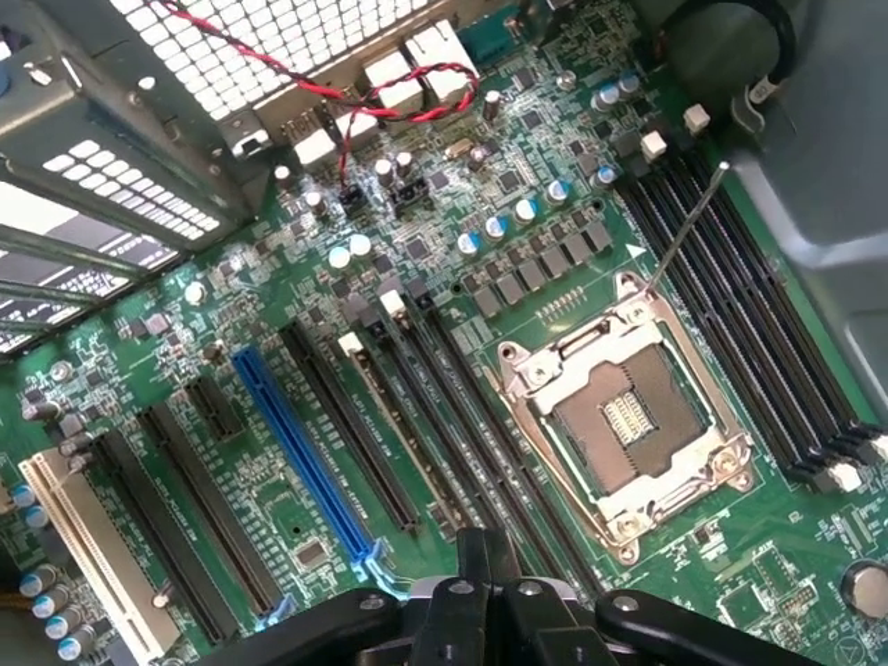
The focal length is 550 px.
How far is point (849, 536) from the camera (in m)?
0.226
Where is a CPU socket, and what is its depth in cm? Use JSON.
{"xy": [623, 432], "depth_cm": 22.2}
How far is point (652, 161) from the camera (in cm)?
20.9
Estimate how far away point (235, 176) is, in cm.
20.9
